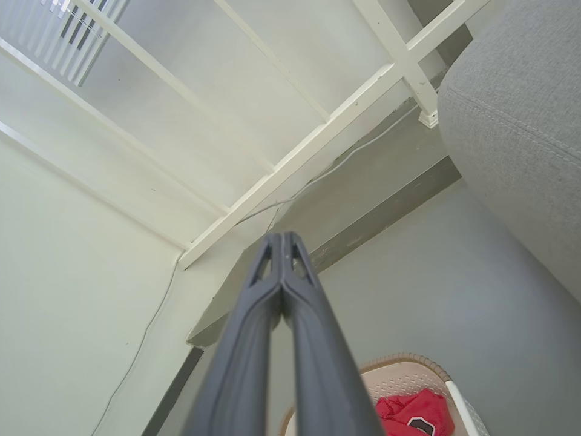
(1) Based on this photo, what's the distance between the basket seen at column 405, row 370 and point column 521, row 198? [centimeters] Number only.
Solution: 26.1
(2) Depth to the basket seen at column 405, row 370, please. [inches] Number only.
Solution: 15.9
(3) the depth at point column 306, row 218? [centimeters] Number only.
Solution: 90.7
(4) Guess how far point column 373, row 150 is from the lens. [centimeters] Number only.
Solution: 86.2
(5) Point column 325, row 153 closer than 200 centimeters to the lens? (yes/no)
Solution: Yes
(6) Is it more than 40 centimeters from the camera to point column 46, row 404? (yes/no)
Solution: Yes
